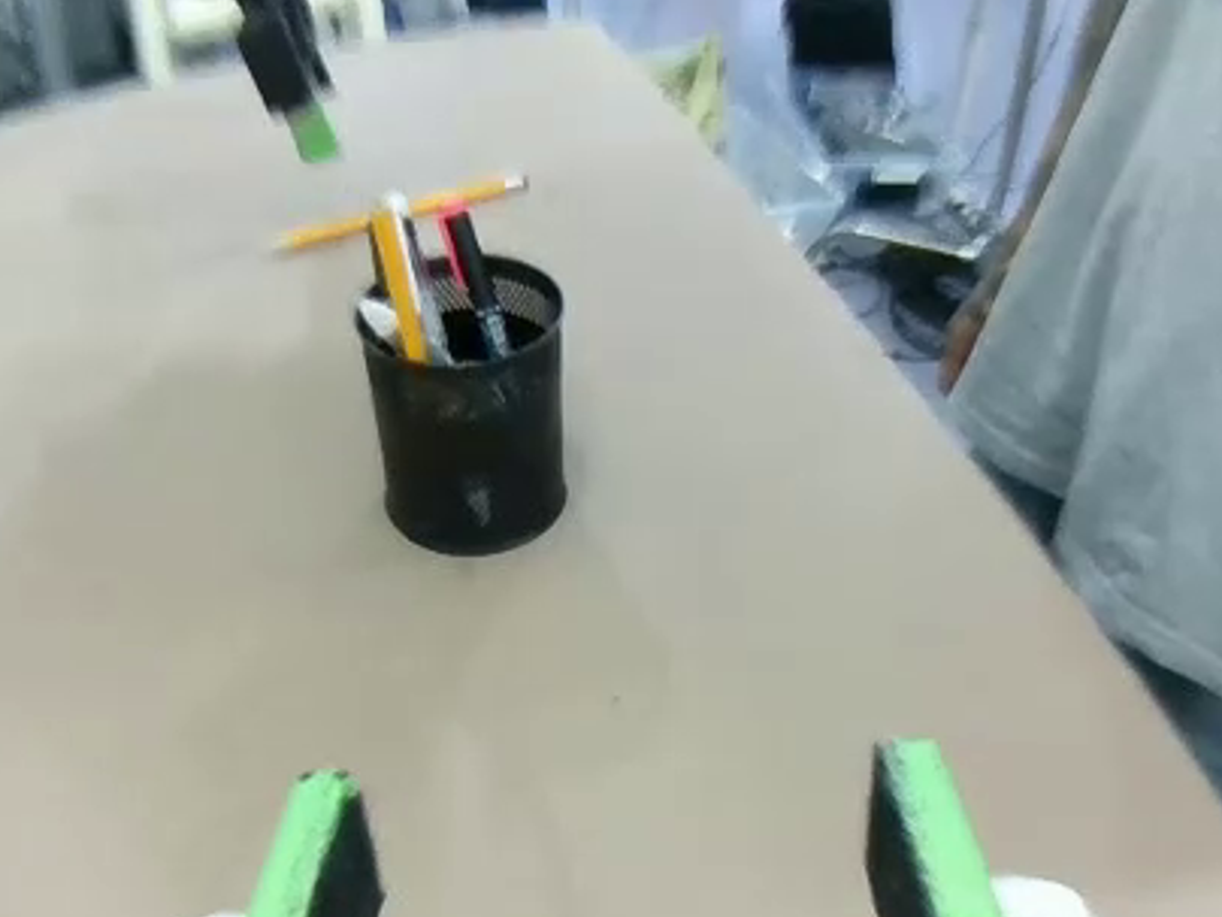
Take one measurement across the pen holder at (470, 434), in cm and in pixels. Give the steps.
Actual size ≈ 11.0 cm
Opposite edges: (456, 280), (484, 551)
Size in pixels = √((484 - 456)² + (551 - 280)²) = 272 px
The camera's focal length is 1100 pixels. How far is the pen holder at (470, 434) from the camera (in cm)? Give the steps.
Distance from the camera = focal length · actual size / size in pixels = 1100 · 11.0 / 272 = 44.5 cm
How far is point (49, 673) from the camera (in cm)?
40.4
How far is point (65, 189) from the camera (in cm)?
70.5
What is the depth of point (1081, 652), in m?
0.42
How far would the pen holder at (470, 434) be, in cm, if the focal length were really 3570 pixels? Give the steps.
Distance from the camera = focal length · actual size / size in pixels = 3570 · 11.0 / 272 = 144.4 cm
